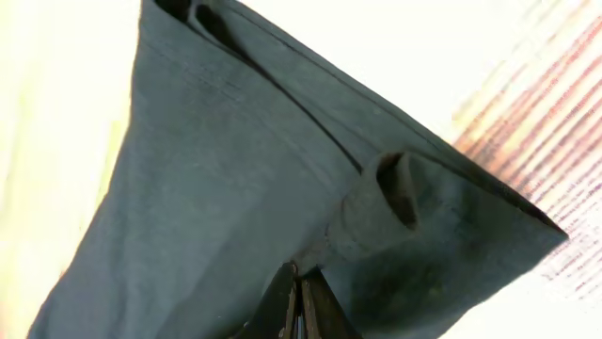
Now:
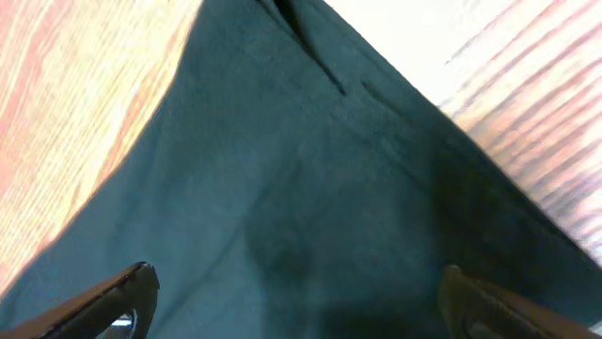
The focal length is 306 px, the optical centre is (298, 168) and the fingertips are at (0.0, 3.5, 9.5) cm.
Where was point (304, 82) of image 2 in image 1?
[241, 83]
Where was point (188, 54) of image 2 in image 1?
[136, 77]
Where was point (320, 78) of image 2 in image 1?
[253, 76]
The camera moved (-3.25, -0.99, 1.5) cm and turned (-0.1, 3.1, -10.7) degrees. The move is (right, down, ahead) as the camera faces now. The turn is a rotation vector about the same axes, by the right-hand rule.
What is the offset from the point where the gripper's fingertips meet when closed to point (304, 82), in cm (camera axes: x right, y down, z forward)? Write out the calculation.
Same point in image 1: (241, 83)
Lens distortion: small
Corrected for the turn = (241, 83) rotated by (0.1, -3.1, 10.7) degrees = (241, 71)
Parallax in x = 241 - 304 = -63 px
Pixels from centre = 241 - 298 = -57 px
Depth = (focal length * move right - pixels from centre * move ahead) / parallax = (306 * (-3.25) - (-57) * 1.5) / (-63) = (-994.5 - (-85.5)) / (-63) = -909 / (-63) = 14.4 cm
Right of the camera = (x - centre x) * depth / focal length = (304 - 298) * 14.4 / 306 = 0.3 cm
Down from the camera = (y - centre y) * depth / focal length = (82 - 168) * 14.4 / 306 = -4.0 cm
Offset = (right, down, depth) - fingertips = (0.3, -4.0, 14.4) - (0.0, 3.5, 9.5) = (0.3, -7.5, 4.9) cm
If I closed now, would that point be between the fingertips? no
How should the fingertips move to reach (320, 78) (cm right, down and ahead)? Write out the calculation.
Same point in image 1: (253, 76)
Lens distortion: small
Corrected for the turn = (253, 76) rotated by (0.1, -3.1, 10.7) degrees = (254, 66)
Parallax in x = 254 - 320 = -66 px
Pixels from centre = 254 - 298 = -44 px
Depth = (focal length * move right - pixels from centre * move ahead) / parallax = (306 * (-3.25) - (-44) * 1.5) / (-66) = (-994.5 - (-66)) / (-66) = -928.5 / (-66) = 14.1 cm
Right of the camera = (x - centre x) * depth / focal length = (320 - 298) * 14.1 / 306 = 1.0 cm
Down from the camera = (y - centre y) * depth / focal length = (78 - 168) * 14.1 / 306 = -4.1 cm
Offset = (right, down, depth) - fingertips = (1.0, -4.1, 14.1) - (0.0, 3.5, 9.5) = (1.0, -7.6, 4.6) cm
If I closed now, would that point be between the fingertips? no
